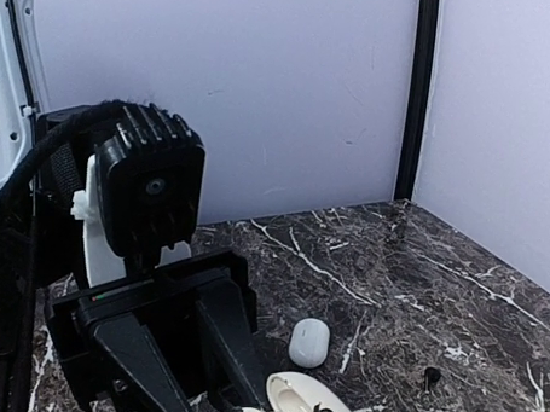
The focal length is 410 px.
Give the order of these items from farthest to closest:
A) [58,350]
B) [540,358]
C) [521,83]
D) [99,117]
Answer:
[521,83]
[540,358]
[58,350]
[99,117]

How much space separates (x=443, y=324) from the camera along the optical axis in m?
0.471

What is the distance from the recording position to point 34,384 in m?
0.337

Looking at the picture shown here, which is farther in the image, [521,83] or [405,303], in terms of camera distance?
[521,83]

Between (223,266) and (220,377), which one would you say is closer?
(220,377)

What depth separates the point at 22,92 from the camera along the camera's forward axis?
10.03 inches

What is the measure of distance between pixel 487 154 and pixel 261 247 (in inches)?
17.16

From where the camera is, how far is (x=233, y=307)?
0.170m

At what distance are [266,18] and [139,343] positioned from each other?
621 millimetres

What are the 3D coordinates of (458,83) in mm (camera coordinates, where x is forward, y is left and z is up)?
(722, -352, 236)

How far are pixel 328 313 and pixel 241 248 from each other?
7.38 inches

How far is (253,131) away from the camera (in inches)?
28.26

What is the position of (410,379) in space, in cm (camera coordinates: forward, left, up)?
(38.8, -14.0, -17.9)

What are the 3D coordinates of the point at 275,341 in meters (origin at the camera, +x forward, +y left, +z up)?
(0.437, 0.000, -0.148)

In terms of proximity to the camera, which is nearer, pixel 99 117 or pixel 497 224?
pixel 99 117

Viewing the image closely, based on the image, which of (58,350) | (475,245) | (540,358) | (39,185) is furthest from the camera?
(475,245)

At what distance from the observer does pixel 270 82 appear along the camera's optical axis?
0.696 m

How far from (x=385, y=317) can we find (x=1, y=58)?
475mm

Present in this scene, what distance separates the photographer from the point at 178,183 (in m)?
0.140

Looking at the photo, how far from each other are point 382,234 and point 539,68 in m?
0.389

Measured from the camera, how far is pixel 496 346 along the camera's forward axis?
432 mm

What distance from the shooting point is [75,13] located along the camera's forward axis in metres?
0.524

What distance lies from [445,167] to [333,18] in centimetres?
36.4
